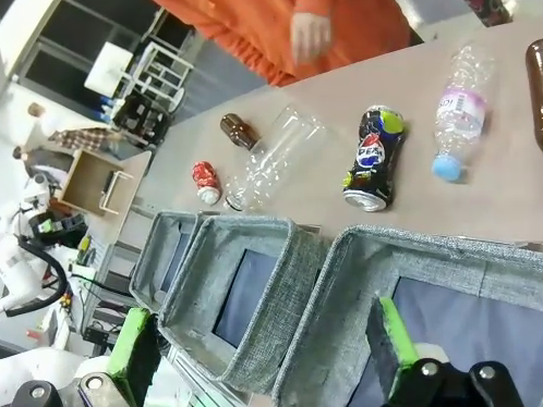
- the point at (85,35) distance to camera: 204.3 in.
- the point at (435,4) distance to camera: 72.7 in.
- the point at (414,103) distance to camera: 20.0 in.
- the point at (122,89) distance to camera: 199.0 in.
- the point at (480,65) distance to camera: 15.8 in.
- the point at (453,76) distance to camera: 16.4 in.
